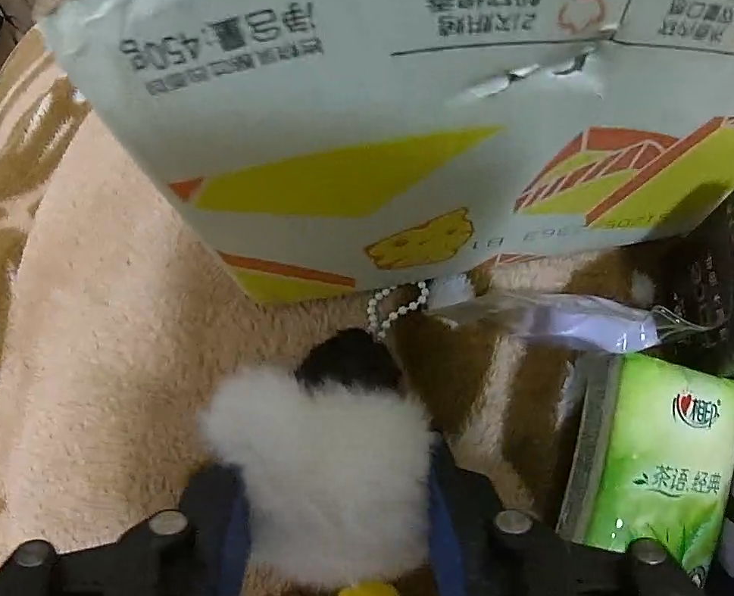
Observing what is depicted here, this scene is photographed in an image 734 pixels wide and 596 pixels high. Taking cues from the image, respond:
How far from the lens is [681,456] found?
0.333ft

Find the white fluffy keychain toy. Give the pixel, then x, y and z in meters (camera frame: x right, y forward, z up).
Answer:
[324, 450], at (-0.008, 0.091, -0.031)

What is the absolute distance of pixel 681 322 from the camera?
111mm

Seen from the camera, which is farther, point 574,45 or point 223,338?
point 223,338

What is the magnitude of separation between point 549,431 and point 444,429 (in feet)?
0.111

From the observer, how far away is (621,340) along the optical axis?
106 mm

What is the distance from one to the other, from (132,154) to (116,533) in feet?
0.415

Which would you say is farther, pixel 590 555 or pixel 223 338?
pixel 223 338

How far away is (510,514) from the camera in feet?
0.258

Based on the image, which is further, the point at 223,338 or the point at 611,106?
the point at 223,338

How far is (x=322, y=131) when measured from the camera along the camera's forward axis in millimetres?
73

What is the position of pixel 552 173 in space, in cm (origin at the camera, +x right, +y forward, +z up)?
(4.2, 9.6, 2.8)

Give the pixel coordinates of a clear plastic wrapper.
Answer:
(566,317)

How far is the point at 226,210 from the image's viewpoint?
0.089 m

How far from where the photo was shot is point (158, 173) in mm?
75

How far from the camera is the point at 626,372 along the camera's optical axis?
11.1cm

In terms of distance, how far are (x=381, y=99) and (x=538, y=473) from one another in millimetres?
115

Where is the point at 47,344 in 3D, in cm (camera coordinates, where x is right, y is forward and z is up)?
(-12.6, 15.4, -1.7)

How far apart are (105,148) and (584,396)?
21.6cm
